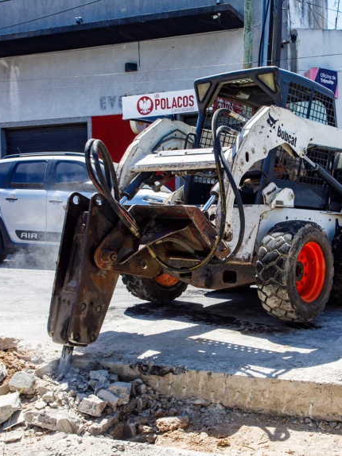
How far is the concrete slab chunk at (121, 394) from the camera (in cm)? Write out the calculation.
Edges: (119, 381), (119, 405)
Actual size ≈ 16.2 cm
Size in the image = 405 - 381 = 24 px
Focal length ≈ 570 px
Distance = focal length × actual size / size in the image = 570 × 16.2 / 24 = 384.8 cm
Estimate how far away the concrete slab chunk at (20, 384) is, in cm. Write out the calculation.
Edges: (8, 383), (35, 383)
Actual size ≈ 17.9 cm
Size in the image = 35 - 8 = 27 px
Distance = focal length × actual size / size in the image = 570 × 17.9 / 27 = 377.9 cm
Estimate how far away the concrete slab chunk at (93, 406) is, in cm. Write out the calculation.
Edges: (79, 402), (101, 413)
Actual size ≈ 15.6 cm
Size in the image = √((101 - 79)² + (413 - 402)²) = 25 px
Distance = focal length × actual size / size in the image = 570 × 15.6 / 25 = 355.7 cm
